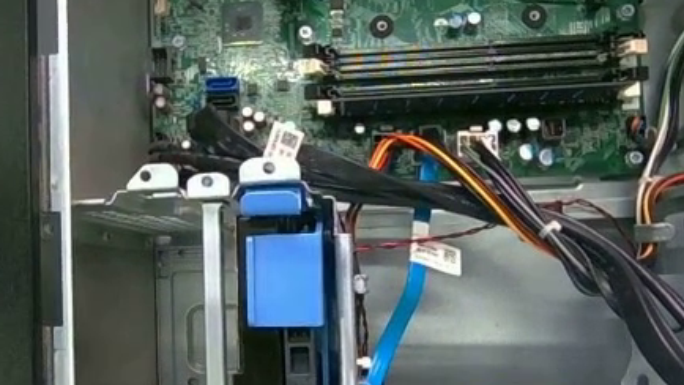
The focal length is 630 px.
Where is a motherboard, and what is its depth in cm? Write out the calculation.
Position in the image: (349, 2)
Opposite edges: (153, 21), (642, 21)
Apparent size = 642 - 153 = 489 px
Real size ≈ 24.8 cm
Depth = focal length · real size / apparent size = 630 · 24.8 / 489 = 32.0 cm
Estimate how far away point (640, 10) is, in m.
0.31
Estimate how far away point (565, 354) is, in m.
0.32
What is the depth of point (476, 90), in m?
0.29
